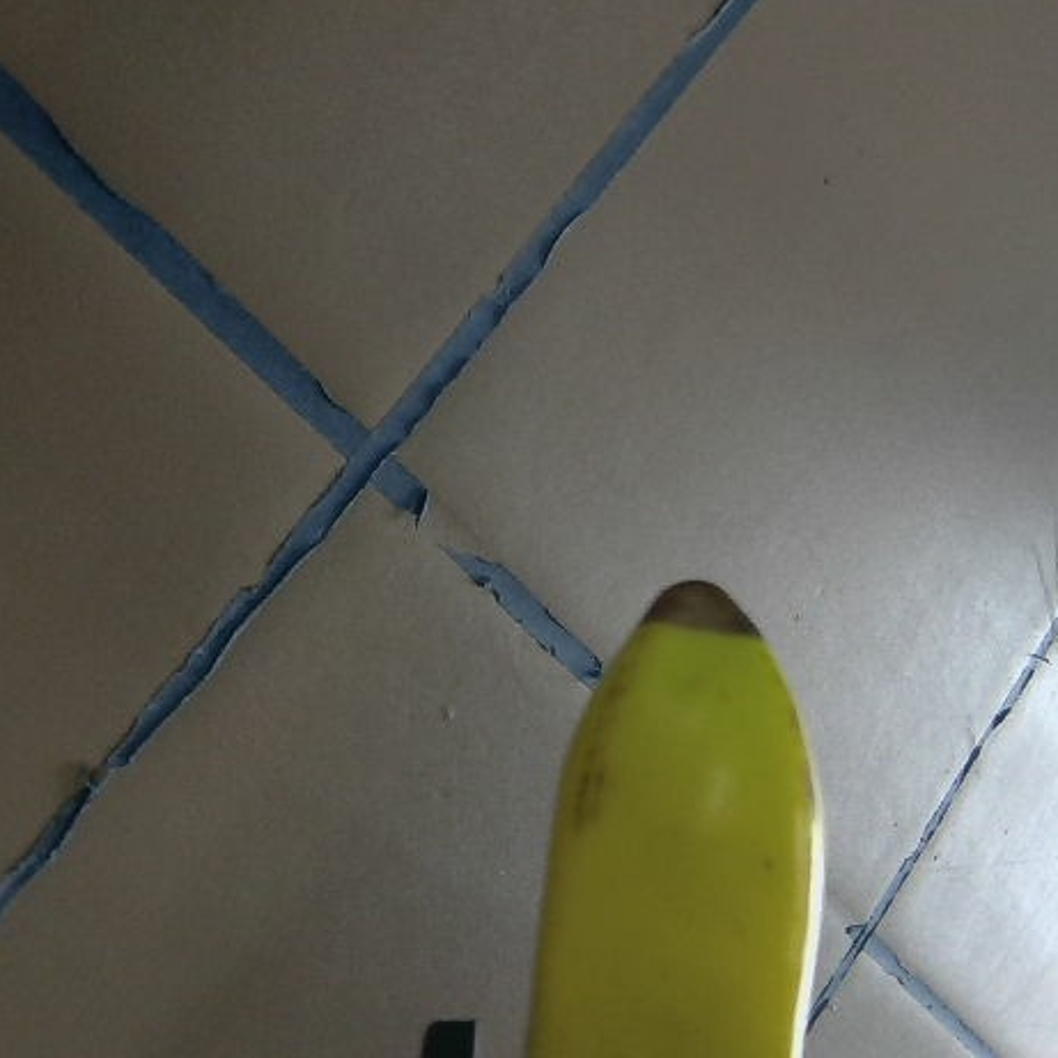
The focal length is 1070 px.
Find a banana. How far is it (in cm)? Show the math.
Pixel: (680, 909)
Opposite edges: (556, 814), (821, 841)
Size in pixels = sqrt((821 - 556)^2 + (841 - 814)^2) = 266 px
Real size ≈ 3.5 cm
Depth = focal length * real size / size in pixels = 1070 * 3.5 / 266 = 14.1 cm
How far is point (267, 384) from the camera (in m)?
0.272
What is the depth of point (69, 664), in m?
0.260
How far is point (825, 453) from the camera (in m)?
0.419
